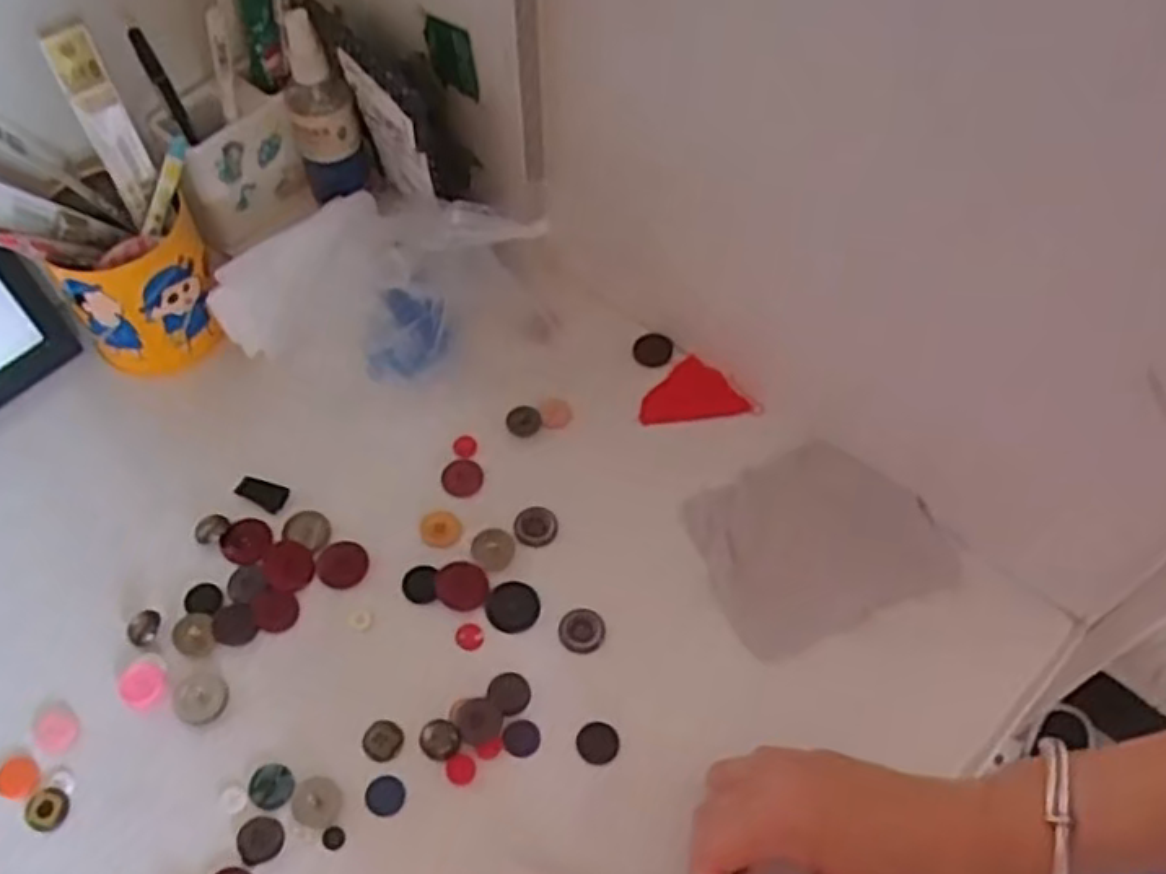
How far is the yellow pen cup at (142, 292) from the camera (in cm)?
58.8
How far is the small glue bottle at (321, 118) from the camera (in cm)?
60.6
